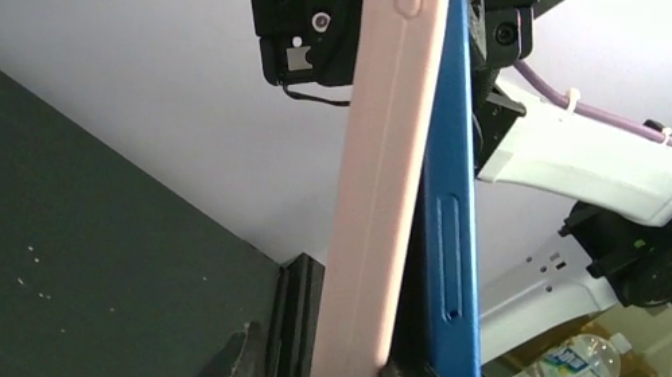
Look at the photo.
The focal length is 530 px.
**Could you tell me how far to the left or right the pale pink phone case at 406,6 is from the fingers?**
12 mm to the right.

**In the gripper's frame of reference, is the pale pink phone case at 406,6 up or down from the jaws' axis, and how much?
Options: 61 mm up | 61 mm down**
61 mm up

